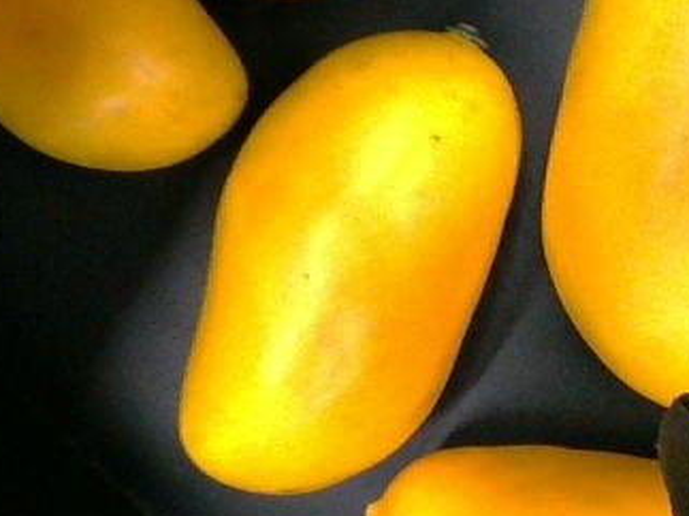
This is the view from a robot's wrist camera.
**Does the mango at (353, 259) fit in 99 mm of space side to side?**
yes

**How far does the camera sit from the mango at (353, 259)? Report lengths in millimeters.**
Roughly 178 mm.

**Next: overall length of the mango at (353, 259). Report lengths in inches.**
Looks like 4.4 in.

